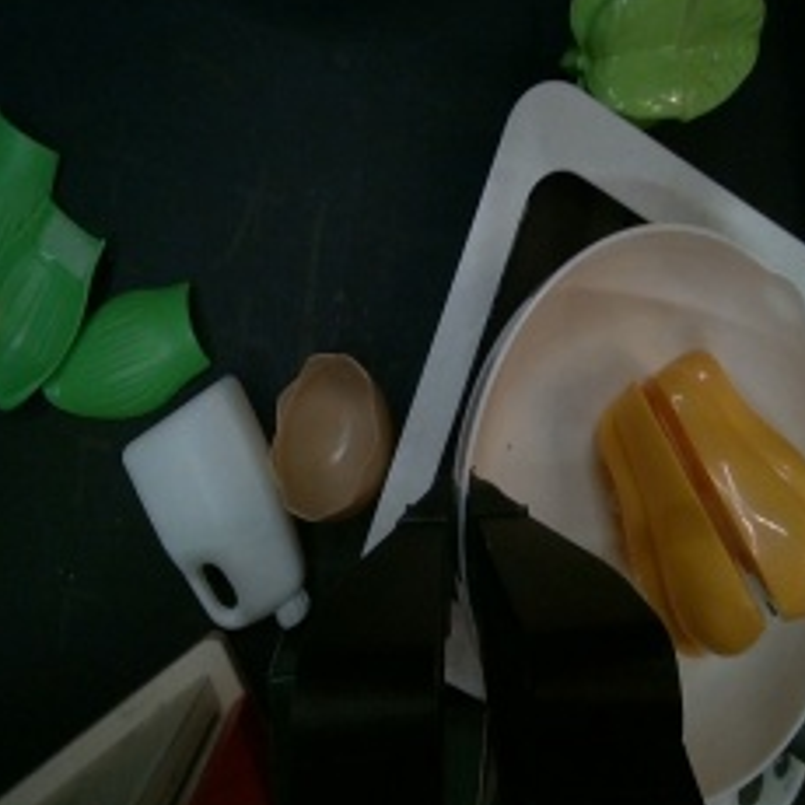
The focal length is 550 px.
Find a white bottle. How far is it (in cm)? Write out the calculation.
Pixel: (222, 509)
Endpoints: (165, 545), (275, 493)
Span in the image = sqrt((275 - 165)^2 + (545 - 493)^2) = 122 px
Physical span ≈ 3.5 cm
Distance from the camera = focal length * physical span / span in the image = 550 * 3.5 / 122 = 15.8 cm
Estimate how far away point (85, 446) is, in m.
0.182
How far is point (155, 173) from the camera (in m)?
0.180
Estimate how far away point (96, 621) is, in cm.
18.2
